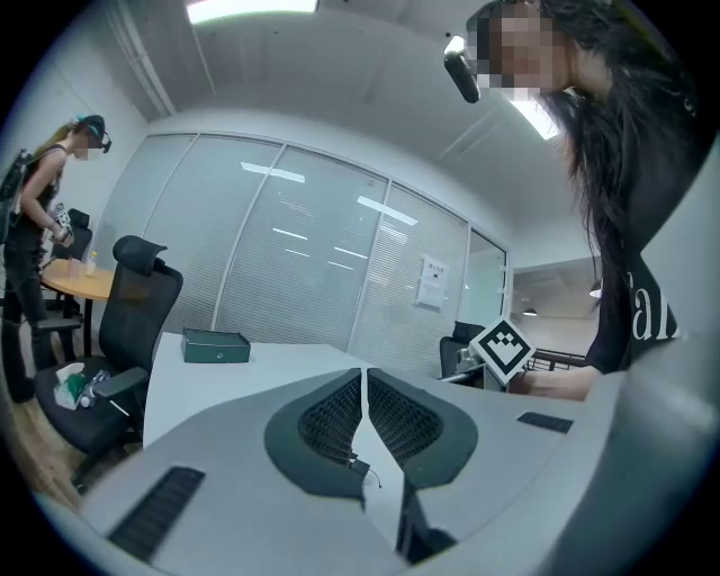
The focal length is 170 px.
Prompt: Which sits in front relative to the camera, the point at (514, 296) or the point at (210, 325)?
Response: The point at (210, 325).

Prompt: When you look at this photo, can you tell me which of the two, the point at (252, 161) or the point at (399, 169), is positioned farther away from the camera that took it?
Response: The point at (399, 169).

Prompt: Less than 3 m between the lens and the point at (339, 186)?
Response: Yes.

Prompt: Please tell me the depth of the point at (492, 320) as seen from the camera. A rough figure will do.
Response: 1.9 m.

